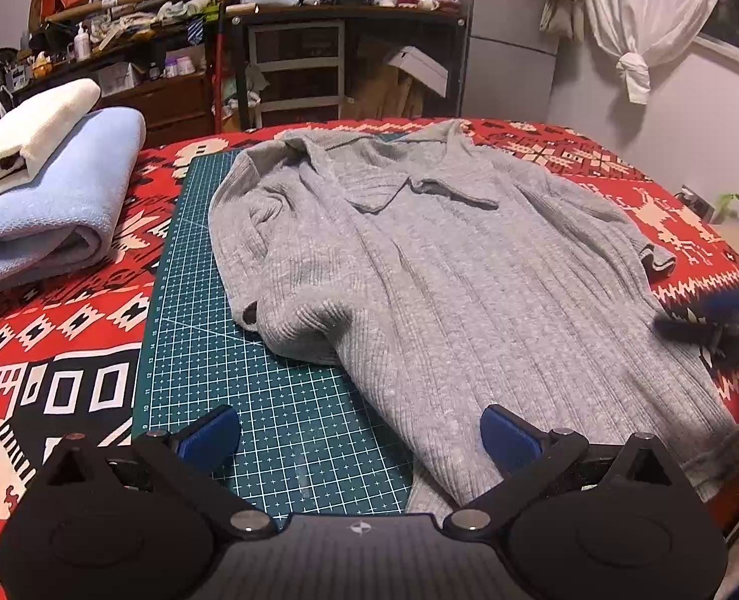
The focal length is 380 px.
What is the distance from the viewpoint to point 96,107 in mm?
1221

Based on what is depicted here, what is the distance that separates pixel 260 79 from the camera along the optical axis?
1498 mm

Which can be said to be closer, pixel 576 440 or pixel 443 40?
pixel 576 440

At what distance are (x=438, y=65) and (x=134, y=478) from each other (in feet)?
5.927

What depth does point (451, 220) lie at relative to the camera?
0.282m

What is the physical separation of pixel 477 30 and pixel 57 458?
71.69 inches

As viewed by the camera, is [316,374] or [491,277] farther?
[491,277]

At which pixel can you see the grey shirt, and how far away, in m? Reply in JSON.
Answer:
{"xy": [462, 295], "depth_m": 0.218}

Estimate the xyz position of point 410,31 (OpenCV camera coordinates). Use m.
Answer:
(0.197, -1.262, 1.419)

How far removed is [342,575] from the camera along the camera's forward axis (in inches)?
1.80

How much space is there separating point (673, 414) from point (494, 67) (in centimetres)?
175.4

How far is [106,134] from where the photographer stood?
298mm

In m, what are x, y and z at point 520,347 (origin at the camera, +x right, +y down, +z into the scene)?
(0.081, 0.025, 0.189)

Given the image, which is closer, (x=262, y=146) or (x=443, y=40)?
(x=262, y=146)

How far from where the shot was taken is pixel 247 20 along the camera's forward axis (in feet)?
3.620

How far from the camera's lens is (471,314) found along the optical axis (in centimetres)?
20.6

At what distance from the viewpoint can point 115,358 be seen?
176 millimetres

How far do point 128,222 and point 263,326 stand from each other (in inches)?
8.72
